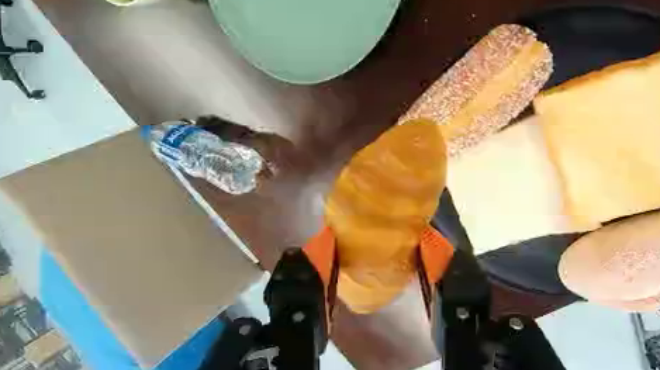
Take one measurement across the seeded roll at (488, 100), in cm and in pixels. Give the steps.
Real size ≈ 5.9 cm
Edge pixels: (455, 64), (508, 122)
Size in pixels = √((508 - 455)² + (122 - 64)²) = 79 px
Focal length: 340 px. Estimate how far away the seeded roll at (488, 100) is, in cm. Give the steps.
Distance = focal length · real size / size in pixels = 340 · 5.9 / 79 = 25.4 cm
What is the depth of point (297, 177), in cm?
44.1
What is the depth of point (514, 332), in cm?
12.2
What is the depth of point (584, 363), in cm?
118.5
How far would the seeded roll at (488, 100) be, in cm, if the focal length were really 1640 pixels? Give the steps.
Distance = focal length · real size / size in pixels = 1640 · 5.9 / 79 = 122.5 cm
